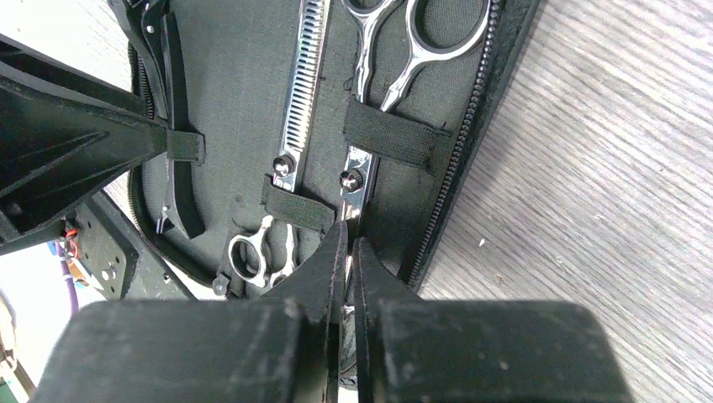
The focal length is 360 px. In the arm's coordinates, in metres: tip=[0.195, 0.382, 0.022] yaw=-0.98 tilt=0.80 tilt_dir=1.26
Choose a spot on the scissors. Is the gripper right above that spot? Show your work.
Scissors: at (357, 178)
Spot straight below the gripper: (357, 239)
Offset right in the image ≈ 0.005 m
Offset up in the image ≈ 0.028 m
Image right, in the arm's axes = (cos(yaw), sin(yaw)) = (cos(-0.98), sin(-0.98)) = (0.557, -0.830)
Image up, in the arm's axes = (-sin(yaw), cos(yaw)) = (0.830, 0.557)
Move = offset right × image right + offset up × image up = 0.005 × (0.557, -0.830) + 0.028 × (0.830, 0.557) = (0.026, 0.011) m
New position = tip + move = (0.195, 0.382) + (0.026, 0.011) = (0.221, 0.393) m
Distance to move = √(0.026² + 0.011²) = 0.028 m
Lined up (within 0.02 m)? 0.028 ≥ 0.02, so no
